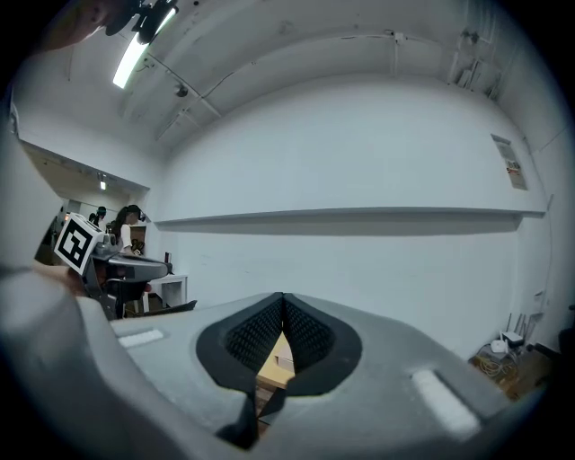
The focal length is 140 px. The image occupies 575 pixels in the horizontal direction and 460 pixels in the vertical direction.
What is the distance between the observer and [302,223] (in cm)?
103.5

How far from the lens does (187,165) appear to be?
1.653 metres

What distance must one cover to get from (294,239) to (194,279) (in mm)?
1382

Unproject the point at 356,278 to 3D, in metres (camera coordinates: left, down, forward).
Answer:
(-0.468, 0.341, 0.835)

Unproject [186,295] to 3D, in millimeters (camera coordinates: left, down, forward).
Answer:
(1359, 906, 1469)

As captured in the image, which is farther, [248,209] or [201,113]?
[201,113]

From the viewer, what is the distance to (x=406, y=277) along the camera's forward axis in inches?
27.77

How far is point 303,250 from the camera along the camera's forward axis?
1002 millimetres

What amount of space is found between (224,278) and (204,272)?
0.338 m

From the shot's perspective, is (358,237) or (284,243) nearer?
(358,237)

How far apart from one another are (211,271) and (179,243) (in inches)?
34.13

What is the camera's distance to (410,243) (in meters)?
0.730

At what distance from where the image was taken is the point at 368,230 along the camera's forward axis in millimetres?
851

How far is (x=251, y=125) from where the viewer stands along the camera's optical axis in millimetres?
1254

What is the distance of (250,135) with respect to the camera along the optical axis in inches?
48.10

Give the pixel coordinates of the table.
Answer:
(269, 367)

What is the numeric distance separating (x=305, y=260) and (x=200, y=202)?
124.5cm
